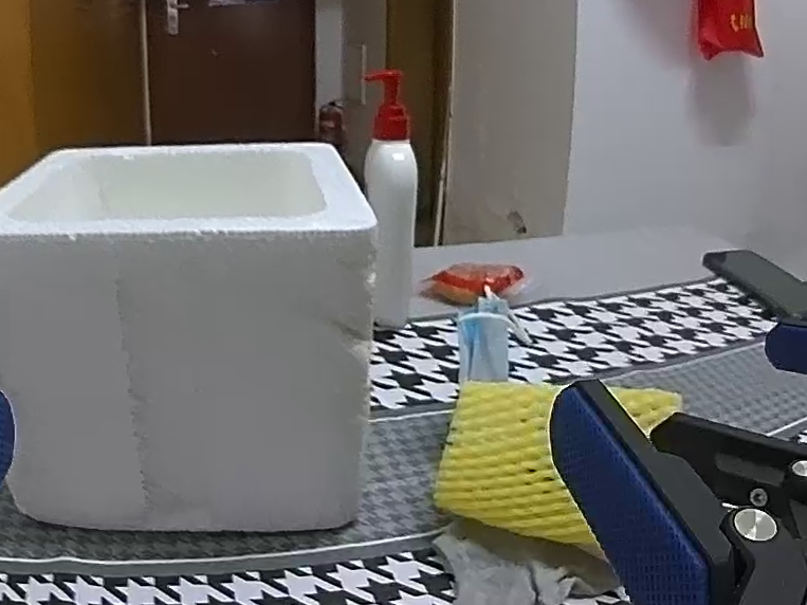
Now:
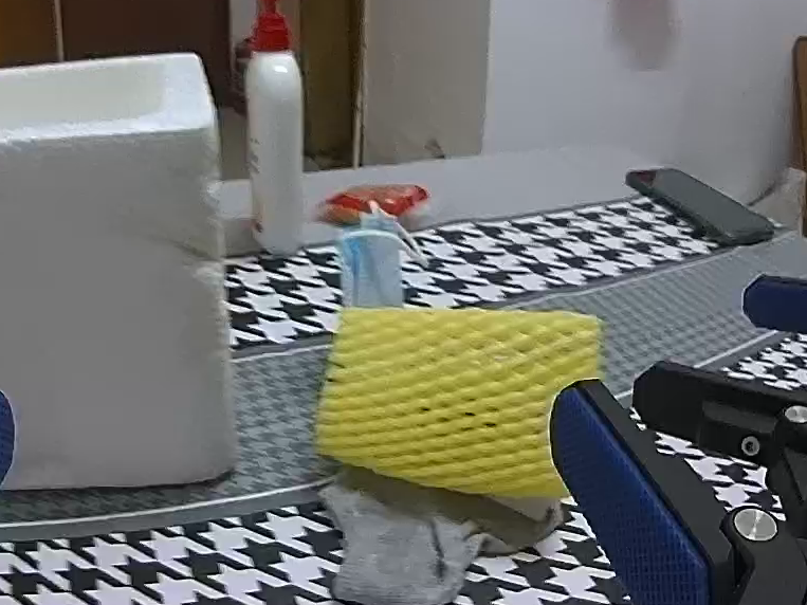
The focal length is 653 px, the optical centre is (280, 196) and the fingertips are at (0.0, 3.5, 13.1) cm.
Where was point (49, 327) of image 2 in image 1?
[215, 391]
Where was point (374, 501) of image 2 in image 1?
[481, 549]
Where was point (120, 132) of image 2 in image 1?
[299, 229]
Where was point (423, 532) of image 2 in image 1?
[523, 575]
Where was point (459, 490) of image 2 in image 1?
[555, 540]
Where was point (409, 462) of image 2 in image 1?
[515, 515]
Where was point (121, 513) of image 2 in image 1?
[255, 554]
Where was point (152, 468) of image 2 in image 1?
[286, 515]
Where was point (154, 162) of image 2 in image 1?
[326, 256]
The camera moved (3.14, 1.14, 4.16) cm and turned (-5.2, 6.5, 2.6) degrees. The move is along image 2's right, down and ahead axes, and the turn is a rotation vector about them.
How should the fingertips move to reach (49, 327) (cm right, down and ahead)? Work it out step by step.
In image 1: (215, 391)
Lens distortion: too large to triangulate
Depth by eye ≈ 22.9 cm
Right of the camera ≈ -8.6 cm
Down from the camera ≈ 4.9 cm
Offset = (right, down, depth) − fingertips = (-8.6, 4.9, 22.9) − (0.0, 3.5, 13.1) = (-8.6, 1.4, 9.8) cm
Between the fingers? no
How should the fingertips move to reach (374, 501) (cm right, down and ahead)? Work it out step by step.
In image 1: (481, 549)
Lens distortion: too large to triangulate
Depth by eye ≈ 24.6 cm
Right of the camera ≈ 3.9 cm
Down from the camera ≈ 12.6 cm
Offset = (right, down, depth) − fingertips = (3.9, 12.6, 24.6) − (0.0, 3.5, 13.1) = (3.9, 9.1, 11.5) cm
Between the fingers? no
